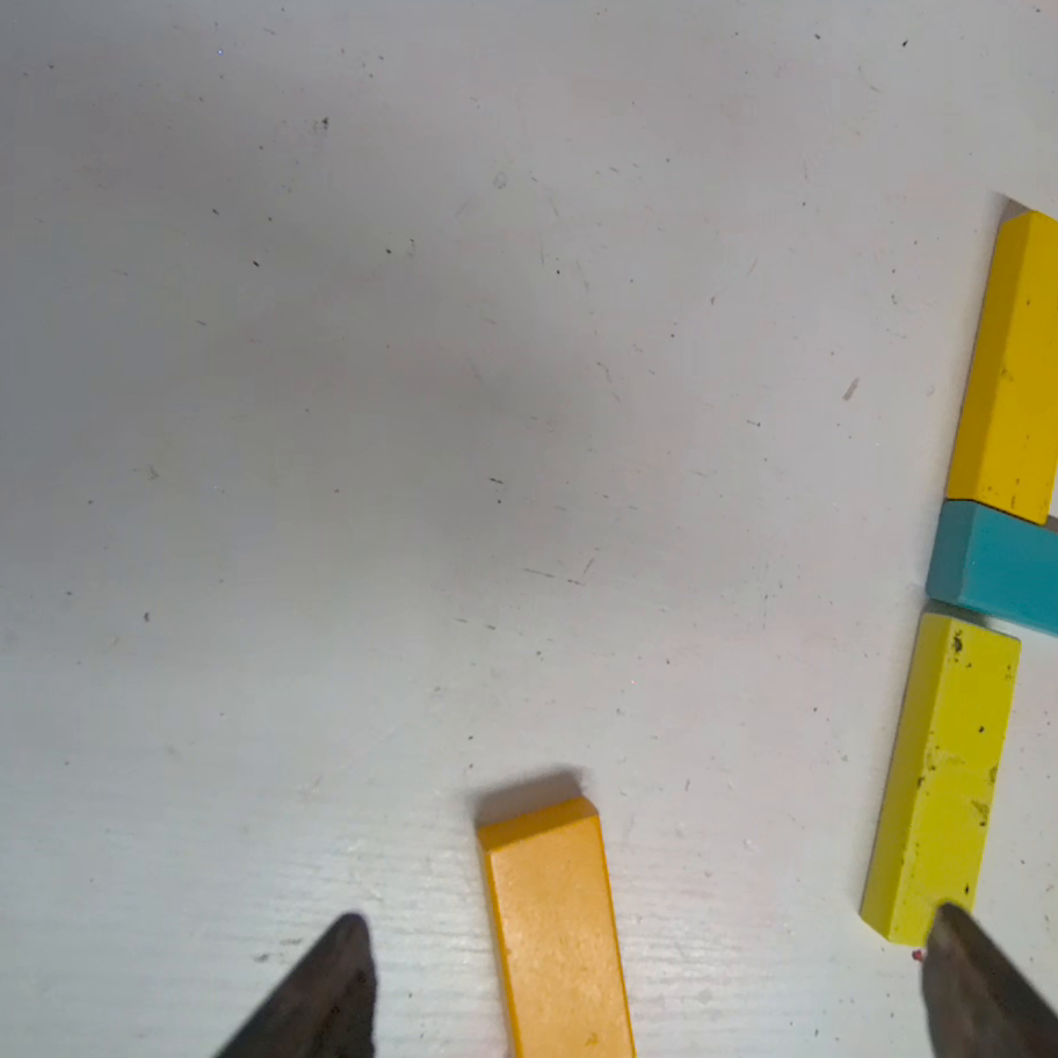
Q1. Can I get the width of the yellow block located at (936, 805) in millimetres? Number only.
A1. 31

